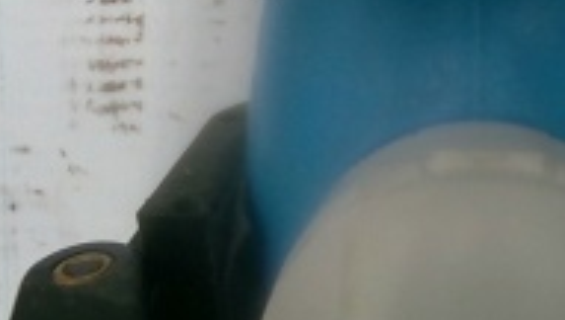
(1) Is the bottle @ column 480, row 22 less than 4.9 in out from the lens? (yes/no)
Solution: Yes.
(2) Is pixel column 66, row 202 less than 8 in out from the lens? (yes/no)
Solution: No.
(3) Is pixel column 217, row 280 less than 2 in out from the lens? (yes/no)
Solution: No.
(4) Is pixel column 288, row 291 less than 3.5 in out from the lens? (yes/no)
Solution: Yes.
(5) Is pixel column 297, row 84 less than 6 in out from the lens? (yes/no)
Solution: Yes.
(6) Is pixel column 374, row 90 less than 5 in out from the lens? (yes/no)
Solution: Yes.
